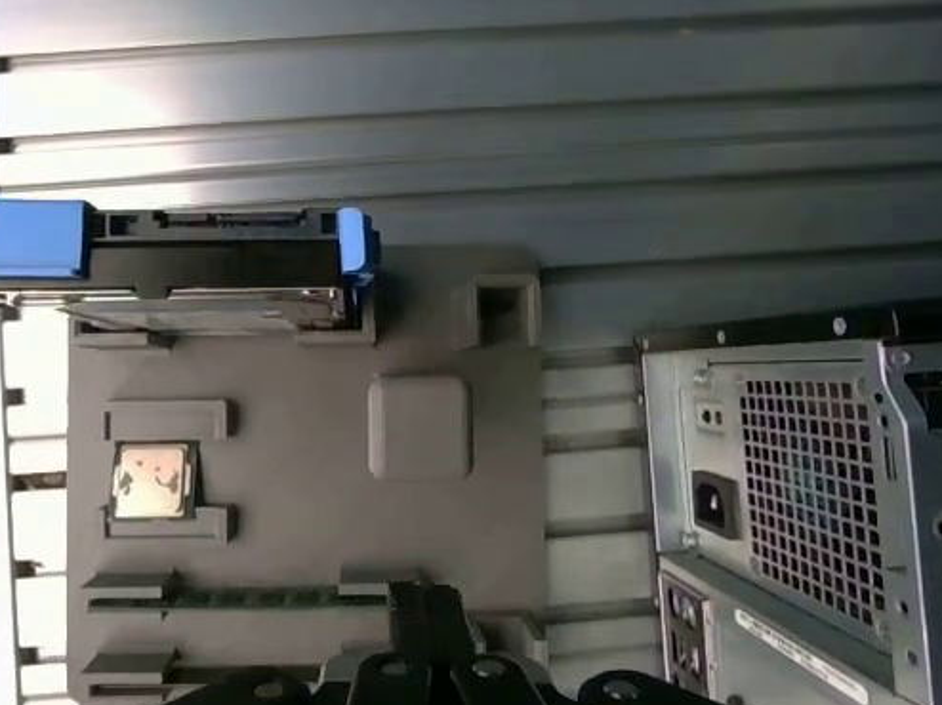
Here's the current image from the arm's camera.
[INFO] pixel of the disk: (166, 271)
[INFO] the processor chip camera distance: 33.2 centimeters
